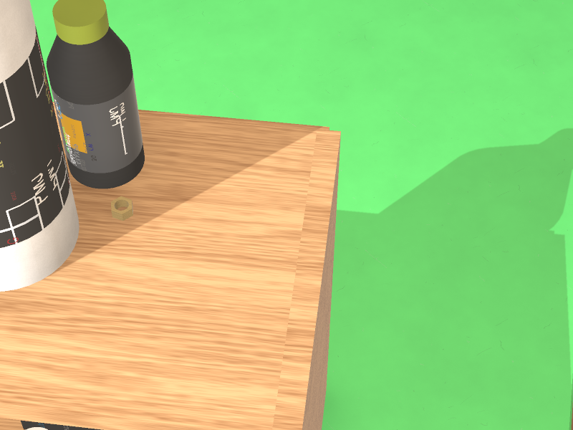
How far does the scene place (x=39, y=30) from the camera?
4.257 ft

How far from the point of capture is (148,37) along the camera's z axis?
1290 millimetres

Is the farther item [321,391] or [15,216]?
[321,391]

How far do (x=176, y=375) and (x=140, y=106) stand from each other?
0.645 meters

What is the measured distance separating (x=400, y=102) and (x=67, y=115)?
24.52 inches

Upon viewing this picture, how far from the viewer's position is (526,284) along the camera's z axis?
1.064 meters

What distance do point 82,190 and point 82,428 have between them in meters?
0.303

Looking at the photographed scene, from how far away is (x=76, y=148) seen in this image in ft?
2.226

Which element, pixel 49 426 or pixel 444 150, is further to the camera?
pixel 444 150

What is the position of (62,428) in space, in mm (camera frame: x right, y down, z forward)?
(-189, 180, 934)

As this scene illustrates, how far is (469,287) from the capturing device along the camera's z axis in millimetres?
1062

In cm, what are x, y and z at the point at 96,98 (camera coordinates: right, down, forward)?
(-11.0, -6.7, 64.2)

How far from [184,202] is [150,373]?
4.94 inches

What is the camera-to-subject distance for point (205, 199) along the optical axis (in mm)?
697

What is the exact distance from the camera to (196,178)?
70.9 centimetres

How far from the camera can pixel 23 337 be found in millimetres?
631

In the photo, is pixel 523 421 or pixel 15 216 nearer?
pixel 15 216
